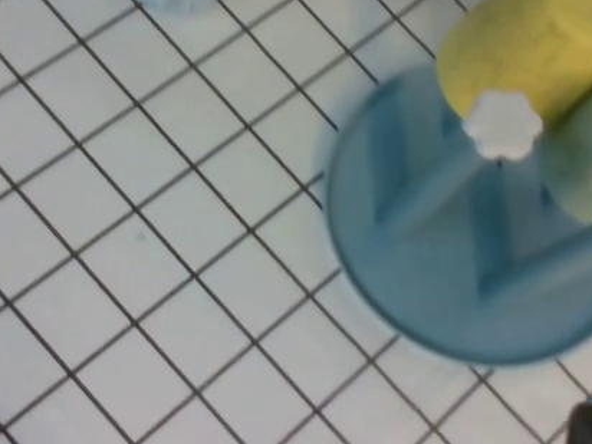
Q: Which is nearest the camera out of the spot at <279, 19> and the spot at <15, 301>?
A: the spot at <15, 301>
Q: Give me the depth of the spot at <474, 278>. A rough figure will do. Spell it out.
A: nineteen inches
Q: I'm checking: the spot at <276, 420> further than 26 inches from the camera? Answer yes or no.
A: no
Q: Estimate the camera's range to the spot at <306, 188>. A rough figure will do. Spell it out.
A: nineteen inches
